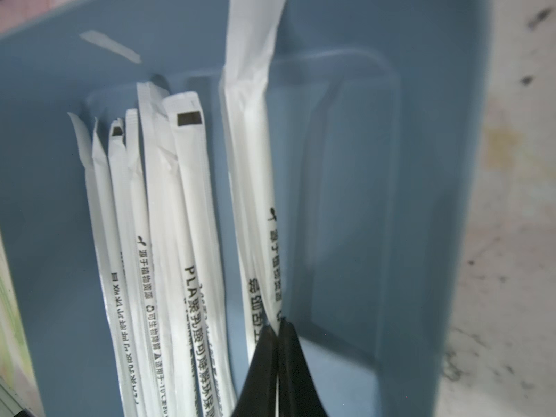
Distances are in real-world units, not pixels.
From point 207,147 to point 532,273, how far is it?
0.391 feet

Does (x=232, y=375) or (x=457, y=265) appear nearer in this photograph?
(x=457, y=265)

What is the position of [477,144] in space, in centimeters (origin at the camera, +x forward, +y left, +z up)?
(7.0, -5.9, 1.8)

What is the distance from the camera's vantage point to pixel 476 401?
8.4 centimetres

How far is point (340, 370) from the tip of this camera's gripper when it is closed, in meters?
0.03

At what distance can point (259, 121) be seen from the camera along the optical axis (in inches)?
3.28

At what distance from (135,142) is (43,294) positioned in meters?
0.10

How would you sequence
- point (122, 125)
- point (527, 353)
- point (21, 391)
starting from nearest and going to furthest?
point (527, 353) → point (122, 125) → point (21, 391)

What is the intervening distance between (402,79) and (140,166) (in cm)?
11.5

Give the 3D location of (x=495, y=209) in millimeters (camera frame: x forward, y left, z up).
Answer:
(71, -65, 0)

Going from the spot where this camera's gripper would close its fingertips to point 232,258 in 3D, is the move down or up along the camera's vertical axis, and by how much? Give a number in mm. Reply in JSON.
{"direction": "up", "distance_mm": 27}

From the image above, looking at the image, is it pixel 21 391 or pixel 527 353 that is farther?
pixel 21 391

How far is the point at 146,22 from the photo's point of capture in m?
0.07

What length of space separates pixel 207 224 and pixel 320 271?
0.176 ft

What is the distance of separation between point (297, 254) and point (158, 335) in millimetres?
99

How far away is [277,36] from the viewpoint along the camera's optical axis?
0.242ft

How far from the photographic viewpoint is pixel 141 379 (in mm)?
149

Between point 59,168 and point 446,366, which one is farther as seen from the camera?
point 59,168

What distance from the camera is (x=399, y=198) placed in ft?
0.26

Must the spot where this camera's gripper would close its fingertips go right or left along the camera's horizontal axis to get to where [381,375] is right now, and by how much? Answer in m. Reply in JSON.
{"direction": "right", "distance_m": 0.042}

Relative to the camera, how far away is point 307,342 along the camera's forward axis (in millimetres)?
104

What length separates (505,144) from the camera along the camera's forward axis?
2.65 inches

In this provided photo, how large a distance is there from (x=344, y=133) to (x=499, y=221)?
0.05 metres

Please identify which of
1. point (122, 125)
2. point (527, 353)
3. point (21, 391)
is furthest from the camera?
point (21, 391)

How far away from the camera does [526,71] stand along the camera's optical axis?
0.206 ft

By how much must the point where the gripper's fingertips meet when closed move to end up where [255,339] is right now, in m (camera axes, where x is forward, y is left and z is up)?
(0.011, 0.009, -0.006)

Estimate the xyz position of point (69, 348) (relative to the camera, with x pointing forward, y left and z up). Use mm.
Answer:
(143, 129, -81)
